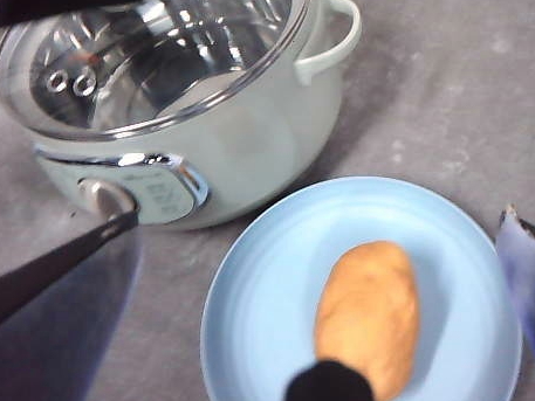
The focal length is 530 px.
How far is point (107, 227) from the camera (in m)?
0.115
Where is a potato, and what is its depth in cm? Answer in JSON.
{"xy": [368, 313], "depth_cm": 29.6}
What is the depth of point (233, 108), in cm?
33.3
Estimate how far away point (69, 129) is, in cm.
33.7
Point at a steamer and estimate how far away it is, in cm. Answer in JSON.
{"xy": [276, 126], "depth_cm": 36.4}
